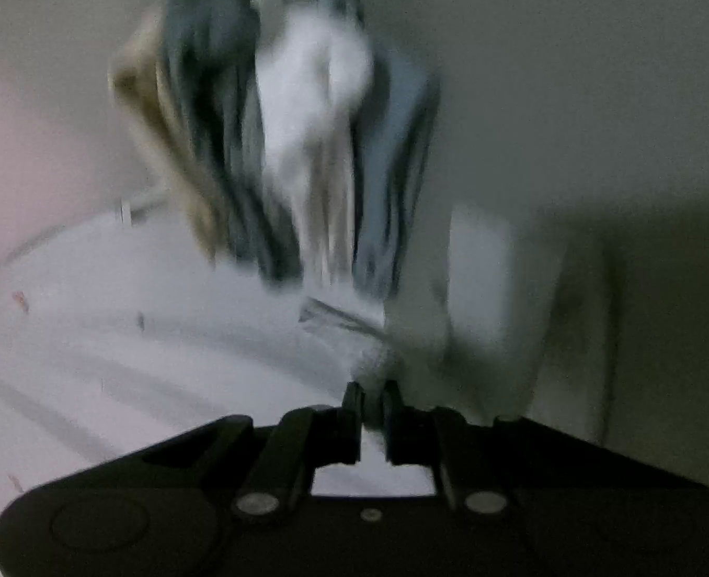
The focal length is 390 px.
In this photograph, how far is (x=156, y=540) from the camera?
42 mm

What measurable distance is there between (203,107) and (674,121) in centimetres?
29.2

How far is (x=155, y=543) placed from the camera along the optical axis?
42mm

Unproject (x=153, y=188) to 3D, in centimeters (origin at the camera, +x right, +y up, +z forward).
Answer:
(-39.8, 19.7, 68.0)

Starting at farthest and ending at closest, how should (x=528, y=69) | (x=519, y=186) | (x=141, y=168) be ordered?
(x=141, y=168), (x=519, y=186), (x=528, y=69)

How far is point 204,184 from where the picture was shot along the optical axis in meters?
0.32

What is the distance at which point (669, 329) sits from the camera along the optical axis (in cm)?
10.1

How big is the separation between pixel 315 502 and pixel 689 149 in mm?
128

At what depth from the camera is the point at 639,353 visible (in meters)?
0.12

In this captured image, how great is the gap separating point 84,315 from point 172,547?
30.66 inches

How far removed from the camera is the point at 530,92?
0.14m

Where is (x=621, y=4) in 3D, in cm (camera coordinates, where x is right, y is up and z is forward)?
(8.1, 8.8, 7.4)

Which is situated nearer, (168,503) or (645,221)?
(168,503)

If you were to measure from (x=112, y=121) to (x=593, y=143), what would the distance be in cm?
62.9

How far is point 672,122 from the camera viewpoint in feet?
0.26

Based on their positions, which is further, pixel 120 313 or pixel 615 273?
pixel 120 313

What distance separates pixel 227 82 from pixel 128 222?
0.55m

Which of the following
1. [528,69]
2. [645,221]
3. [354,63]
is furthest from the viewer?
[354,63]

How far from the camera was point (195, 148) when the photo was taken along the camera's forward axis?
27.9cm

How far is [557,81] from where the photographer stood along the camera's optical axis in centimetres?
11.8

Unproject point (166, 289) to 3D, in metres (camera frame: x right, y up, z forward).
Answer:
(-0.339, -0.001, 0.645)

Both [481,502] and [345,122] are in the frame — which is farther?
[345,122]

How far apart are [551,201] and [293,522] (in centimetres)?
15.4
